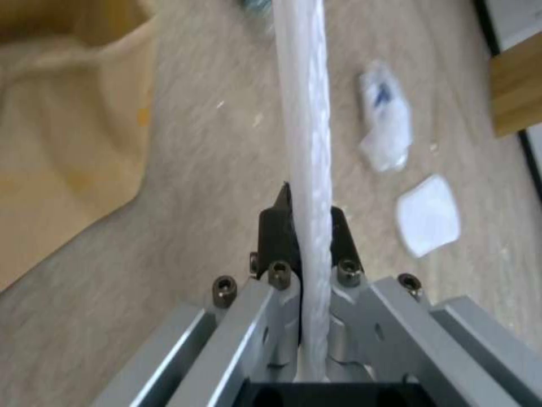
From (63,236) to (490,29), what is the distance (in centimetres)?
183.3

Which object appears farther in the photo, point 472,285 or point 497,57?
point 497,57

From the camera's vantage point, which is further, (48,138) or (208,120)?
(208,120)

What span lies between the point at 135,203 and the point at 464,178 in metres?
0.891

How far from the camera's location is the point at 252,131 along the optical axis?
0.288m

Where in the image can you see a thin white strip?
(307, 141)

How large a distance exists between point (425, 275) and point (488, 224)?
0.549 m

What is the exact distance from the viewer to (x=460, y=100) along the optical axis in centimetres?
91.4

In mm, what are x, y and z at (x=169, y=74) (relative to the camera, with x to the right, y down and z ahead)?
(-88, -83, 236)

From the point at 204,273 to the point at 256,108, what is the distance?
0.144 m

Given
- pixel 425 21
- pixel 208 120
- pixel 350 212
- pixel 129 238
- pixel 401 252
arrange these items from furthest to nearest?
1. pixel 425 21
2. pixel 401 252
3. pixel 350 212
4. pixel 208 120
5. pixel 129 238

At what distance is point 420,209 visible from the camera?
51.3 cm

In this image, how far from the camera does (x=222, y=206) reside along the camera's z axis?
0.826ft

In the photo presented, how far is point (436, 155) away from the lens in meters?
0.668

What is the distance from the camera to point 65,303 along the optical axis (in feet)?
0.556

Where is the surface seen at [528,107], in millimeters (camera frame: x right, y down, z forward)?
(1042, -295, 1109)

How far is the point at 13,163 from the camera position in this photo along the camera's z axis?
0.161 metres

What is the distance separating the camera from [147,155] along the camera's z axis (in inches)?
8.42
